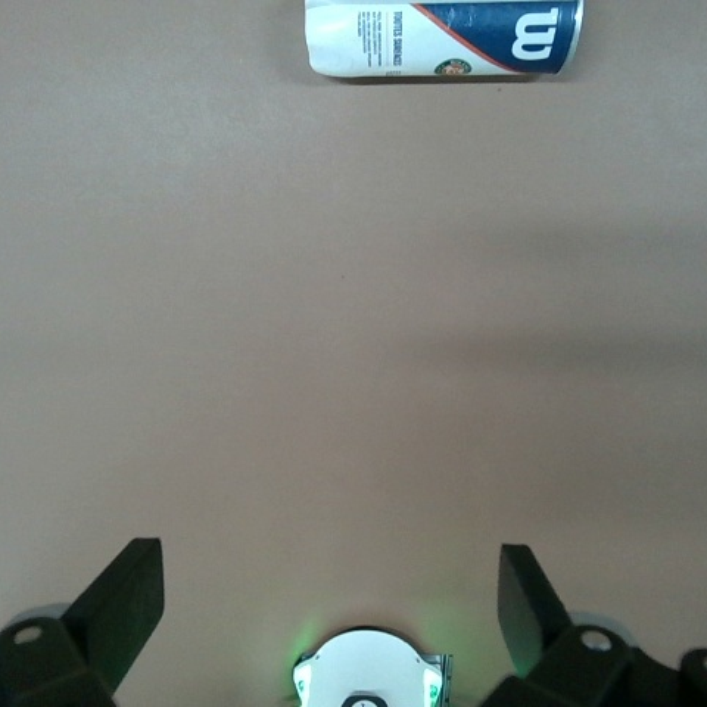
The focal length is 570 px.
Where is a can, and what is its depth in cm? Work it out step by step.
Pixel: (358, 37)
Opposite edges: (307, 39), (578, 39)
Apparent size = 578 - 307 = 271 px
Real size ~ 20.9 cm
Distance = focal length * real size / apparent size = 570 * 20.9 / 271 = 44.0 cm
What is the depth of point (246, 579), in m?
0.694
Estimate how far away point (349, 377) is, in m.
0.603
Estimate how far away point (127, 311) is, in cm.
58.5
